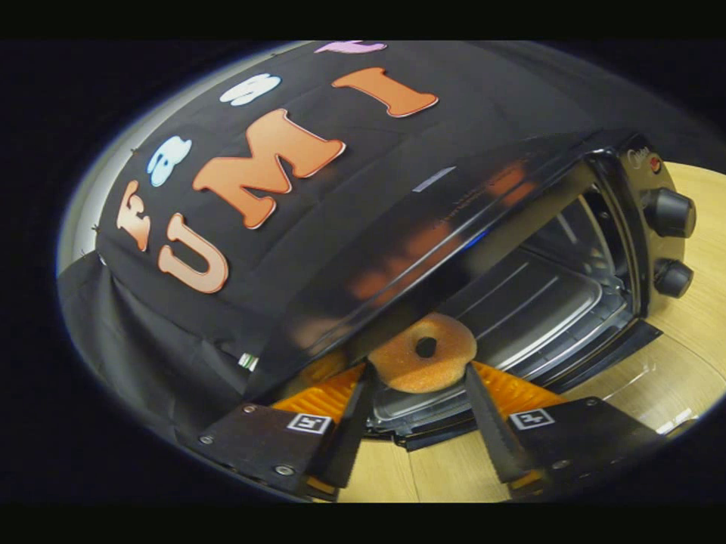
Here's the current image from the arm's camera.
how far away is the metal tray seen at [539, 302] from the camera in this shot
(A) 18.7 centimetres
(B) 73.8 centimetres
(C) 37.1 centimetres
(A)
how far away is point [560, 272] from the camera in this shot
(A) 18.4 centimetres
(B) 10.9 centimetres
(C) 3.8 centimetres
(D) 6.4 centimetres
(A)
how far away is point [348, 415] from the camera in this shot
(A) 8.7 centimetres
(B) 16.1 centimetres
(A)
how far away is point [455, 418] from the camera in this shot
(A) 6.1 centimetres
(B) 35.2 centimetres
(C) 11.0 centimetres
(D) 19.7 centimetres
(D)
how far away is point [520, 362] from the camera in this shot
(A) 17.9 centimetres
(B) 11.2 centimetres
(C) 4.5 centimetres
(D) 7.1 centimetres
(A)
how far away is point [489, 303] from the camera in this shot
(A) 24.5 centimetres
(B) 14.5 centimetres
(A)
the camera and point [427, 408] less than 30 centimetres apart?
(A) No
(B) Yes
(B)
